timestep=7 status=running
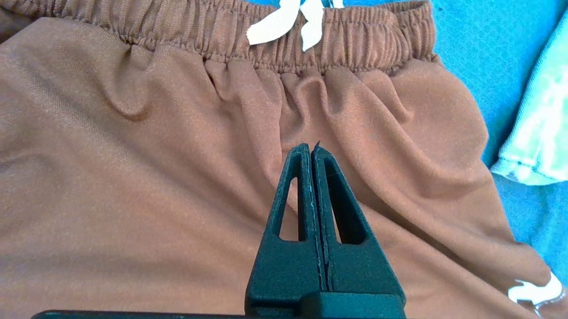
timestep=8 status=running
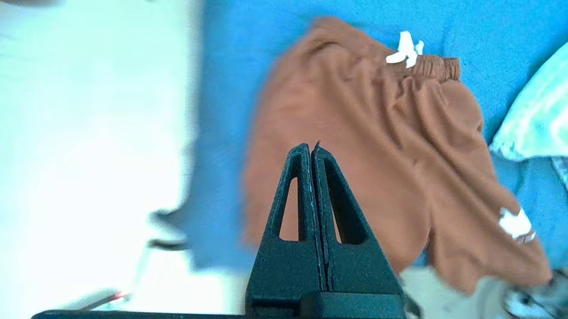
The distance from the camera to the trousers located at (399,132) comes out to 43.7 cm.
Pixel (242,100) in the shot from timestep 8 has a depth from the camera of 41.2 cm.
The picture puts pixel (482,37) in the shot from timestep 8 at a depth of 47.5 cm.
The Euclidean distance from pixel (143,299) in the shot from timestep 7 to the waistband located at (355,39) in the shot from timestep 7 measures 19.3 cm.
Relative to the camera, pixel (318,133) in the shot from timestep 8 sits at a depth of 42.2 cm.
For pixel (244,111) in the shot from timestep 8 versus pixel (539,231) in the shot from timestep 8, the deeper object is pixel (539,231) in the shot from timestep 8.
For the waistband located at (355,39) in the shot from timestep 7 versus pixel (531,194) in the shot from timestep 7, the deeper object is pixel (531,194) in the shot from timestep 7.
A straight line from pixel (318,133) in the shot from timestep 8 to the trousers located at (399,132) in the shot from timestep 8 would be 12.5 cm long.
